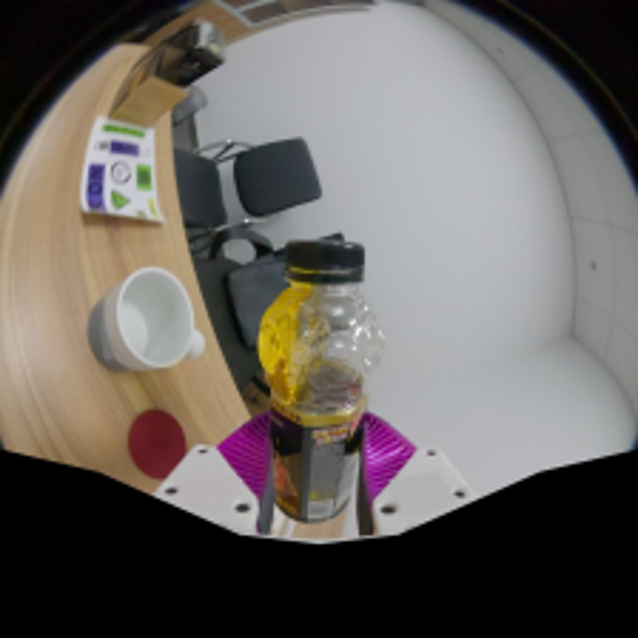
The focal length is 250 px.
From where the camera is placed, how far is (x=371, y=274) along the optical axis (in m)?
1.39

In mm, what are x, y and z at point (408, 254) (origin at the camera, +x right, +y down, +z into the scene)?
(494, -352, 1308)

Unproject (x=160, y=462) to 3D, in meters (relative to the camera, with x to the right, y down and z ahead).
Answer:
(-0.191, 0.173, 0.210)

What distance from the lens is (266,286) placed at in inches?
35.71

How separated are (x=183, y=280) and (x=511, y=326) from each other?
1751 millimetres

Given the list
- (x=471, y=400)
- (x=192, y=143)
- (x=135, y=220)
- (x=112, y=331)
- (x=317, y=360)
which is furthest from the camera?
(x=192, y=143)

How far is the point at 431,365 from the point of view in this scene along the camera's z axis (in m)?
1.48

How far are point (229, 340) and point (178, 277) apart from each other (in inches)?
23.79

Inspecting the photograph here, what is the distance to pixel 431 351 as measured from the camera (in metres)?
1.45

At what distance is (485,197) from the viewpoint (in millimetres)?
1086

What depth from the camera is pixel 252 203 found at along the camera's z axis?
1.07 m

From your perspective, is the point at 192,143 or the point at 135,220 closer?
the point at 135,220

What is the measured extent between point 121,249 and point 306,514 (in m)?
0.33

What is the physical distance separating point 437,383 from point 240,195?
1610mm

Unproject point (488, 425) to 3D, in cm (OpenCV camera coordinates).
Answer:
(87.5, 56.4, 97.9)

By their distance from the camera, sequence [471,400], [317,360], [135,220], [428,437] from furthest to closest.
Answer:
[471,400]
[428,437]
[135,220]
[317,360]

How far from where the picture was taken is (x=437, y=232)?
123.1 centimetres

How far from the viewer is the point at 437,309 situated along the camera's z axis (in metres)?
1.37

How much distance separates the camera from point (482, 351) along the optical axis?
1.38 m

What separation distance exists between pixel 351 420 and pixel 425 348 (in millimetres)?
1505

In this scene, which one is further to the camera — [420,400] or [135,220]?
[420,400]

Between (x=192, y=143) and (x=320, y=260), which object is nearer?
(x=320, y=260)

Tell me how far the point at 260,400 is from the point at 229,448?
101.3 centimetres
